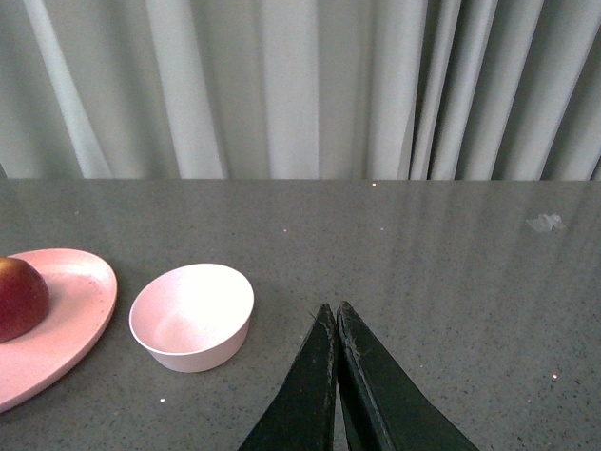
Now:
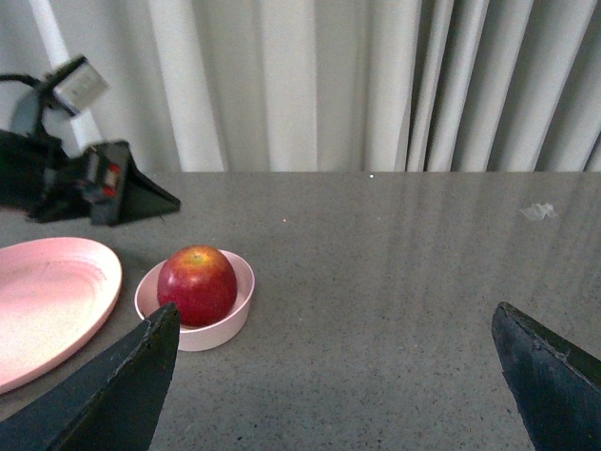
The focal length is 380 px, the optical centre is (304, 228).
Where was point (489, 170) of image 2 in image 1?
[494, 179]
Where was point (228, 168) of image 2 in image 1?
[228, 175]
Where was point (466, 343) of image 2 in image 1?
[473, 363]
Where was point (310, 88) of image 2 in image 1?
[312, 94]
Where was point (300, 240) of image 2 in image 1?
[301, 251]
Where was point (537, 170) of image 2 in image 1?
[543, 179]
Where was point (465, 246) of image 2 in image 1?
[471, 259]
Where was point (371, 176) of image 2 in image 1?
[373, 184]
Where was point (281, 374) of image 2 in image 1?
hidden
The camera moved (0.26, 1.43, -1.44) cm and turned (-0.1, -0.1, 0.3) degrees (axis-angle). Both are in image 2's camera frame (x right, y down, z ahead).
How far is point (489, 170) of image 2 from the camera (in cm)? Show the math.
Same point in image 1: (494, 179)
Lens distortion: small
Without the rotation = (494, 179) rotated by (0.1, 0.1, -0.3) degrees = (495, 177)
Disparity in y = 177 − 170 = 7 px, too small to triangulate
Depth by eye ≈ 72.5 cm
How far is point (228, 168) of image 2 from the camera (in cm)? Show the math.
Same point in image 1: (228, 175)
Lens distortion: small
Without the rotation = (228, 175) rotated by (0.1, 0.1, -0.3) degrees = (228, 175)
Disparity in y = 175 − 168 = 7 px, too small to triangulate
Depth by eye ≈ 73.9 cm
